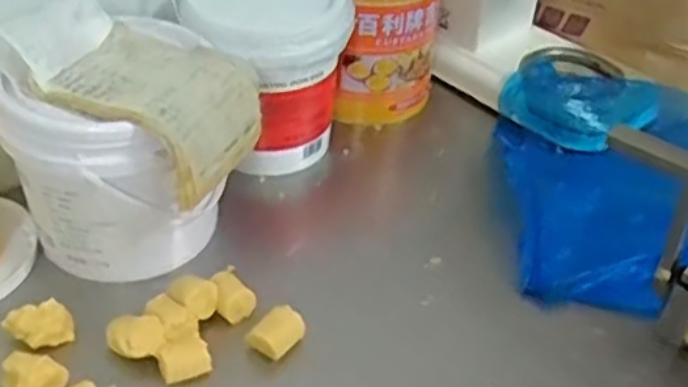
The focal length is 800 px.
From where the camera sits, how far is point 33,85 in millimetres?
720

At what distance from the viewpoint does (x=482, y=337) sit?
30.94 inches

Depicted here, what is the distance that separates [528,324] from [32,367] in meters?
0.469

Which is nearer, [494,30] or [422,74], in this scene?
[422,74]

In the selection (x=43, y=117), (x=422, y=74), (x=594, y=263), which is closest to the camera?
(x=43, y=117)

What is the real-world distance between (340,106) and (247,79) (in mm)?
270

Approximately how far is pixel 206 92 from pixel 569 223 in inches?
16.42

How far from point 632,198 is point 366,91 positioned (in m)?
0.344

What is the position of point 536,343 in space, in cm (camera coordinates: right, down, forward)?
(18.9, 14.6, 78.5)

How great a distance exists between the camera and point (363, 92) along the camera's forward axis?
100.4 centimetres

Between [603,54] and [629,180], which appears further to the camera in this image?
[603,54]

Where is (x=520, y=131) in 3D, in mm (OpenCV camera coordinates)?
(235, -82, 1055)

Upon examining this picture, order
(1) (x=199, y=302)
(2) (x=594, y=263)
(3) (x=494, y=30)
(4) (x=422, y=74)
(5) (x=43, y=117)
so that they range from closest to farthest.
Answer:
(5) (x=43, y=117) < (1) (x=199, y=302) < (2) (x=594, y=263) < (4) (x=422, y=74) < (3) (x=494, y=30)

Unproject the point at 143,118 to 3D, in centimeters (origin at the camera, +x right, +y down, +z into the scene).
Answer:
(-17.1, -6.4, 68.0)

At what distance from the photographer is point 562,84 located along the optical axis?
3.410ft

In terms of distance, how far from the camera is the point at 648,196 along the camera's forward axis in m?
0.932

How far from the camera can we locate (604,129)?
102.6cm

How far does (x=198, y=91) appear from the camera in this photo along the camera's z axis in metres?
0.714

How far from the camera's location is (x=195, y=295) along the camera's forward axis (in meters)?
0.766

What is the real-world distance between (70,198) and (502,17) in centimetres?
72.7

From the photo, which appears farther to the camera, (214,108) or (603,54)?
(603,54)

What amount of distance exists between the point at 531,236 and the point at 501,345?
0.136 metres

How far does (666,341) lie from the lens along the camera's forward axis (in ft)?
2.669
